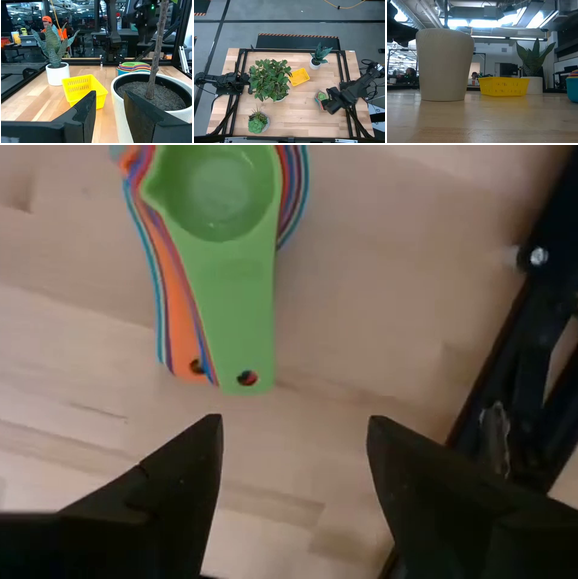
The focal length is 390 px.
Check which of the spot at pixel 516,252 and the measuring cups at 217,243 is farther from the camera.
=> spot at pixel 516,252
If I'm looking through this camera, how far away is the spot at pixel 319,336, in cm? A rough figure will do.
=> 26
Would the spot at pixel 411,233 be more than 12 centimetres from the camera in this shot?
=> yes
